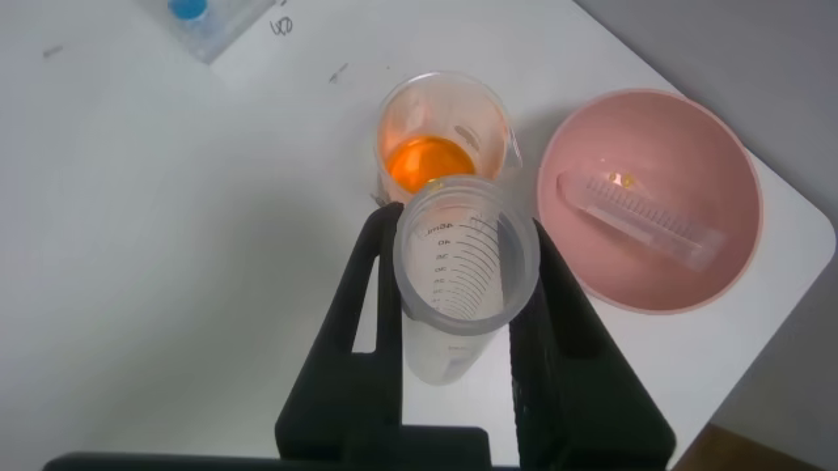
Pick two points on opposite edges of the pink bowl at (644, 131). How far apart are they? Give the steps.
True span ≈ 14.7 cm
Edges: (590, 104), (714, 297)
Apparent span = √((714 - 590)² + (297 - 104)²) = 229 px
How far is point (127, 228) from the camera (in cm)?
32.6
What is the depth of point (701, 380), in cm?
33.3
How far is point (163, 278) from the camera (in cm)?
32.2
